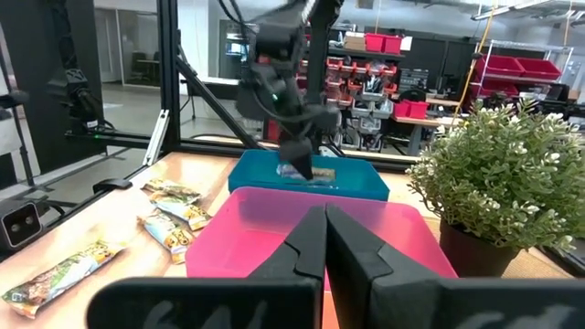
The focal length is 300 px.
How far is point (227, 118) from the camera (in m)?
0.743
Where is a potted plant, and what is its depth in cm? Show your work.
Position in the image: (496, 175)
Edge pixels: (475, 112), (527, 248)
Apparent span = √((527 - 475)² + (248 - 112)²) = 146 px
True span ≈ 14.3 cm
Distance from the camera = focal length × true span / apparent span = 300 × 14.3 / 146 = 29.4 cm
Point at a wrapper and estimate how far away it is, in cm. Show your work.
Position in the image: (174, 237)
Edge pixels: (158, 242), (178, 225)
Apparent span = √((178 - 158)² + (242 - 225)²) = 26 px
True span ≈ 3.7 cm
Distance from the camera = focal length × true span / apparent span = 300 × 3.7 / 26 = 42.7 cm
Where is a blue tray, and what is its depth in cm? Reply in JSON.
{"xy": [358, 183], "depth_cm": 61.9}
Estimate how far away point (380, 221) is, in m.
0.420
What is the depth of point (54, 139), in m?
2.514
